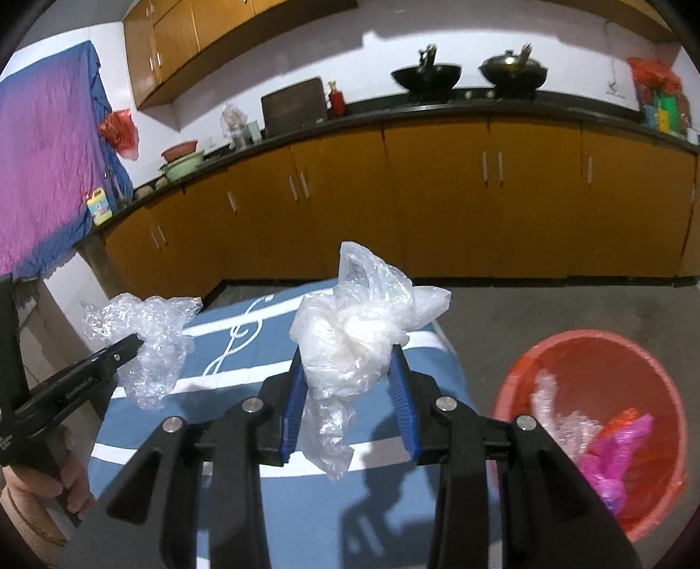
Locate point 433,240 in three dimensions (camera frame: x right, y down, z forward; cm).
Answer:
(32.9, -17.4, 103.7)

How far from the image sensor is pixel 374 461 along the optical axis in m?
0.209

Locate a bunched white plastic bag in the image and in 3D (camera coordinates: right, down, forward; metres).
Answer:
[360, 330], at (0.004, 0.019, 0.112)

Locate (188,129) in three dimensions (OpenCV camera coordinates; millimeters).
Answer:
(-1274, -1228, 1622)

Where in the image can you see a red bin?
(618,375)

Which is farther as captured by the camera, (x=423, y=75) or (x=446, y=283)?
(x=446, y=283)

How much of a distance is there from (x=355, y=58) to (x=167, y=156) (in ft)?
4.576

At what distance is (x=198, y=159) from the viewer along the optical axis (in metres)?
1.567

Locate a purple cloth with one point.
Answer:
[39,152]

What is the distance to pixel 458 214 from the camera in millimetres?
939

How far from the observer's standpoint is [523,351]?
783mm

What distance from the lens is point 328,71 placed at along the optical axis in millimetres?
1180

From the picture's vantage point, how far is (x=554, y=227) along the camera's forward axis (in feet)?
2.695

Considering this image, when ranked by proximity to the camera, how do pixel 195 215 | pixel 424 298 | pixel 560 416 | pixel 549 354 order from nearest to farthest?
pixel 424 298, pixel 549 354, pixel 560 416, pixel 195 215

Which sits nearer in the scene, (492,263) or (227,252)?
(492,263)

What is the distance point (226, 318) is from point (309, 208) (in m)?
0.766

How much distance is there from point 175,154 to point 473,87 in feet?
6.164

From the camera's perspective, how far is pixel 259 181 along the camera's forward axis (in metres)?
1.108

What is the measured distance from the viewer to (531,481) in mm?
41

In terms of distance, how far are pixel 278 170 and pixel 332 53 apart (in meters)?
0.826
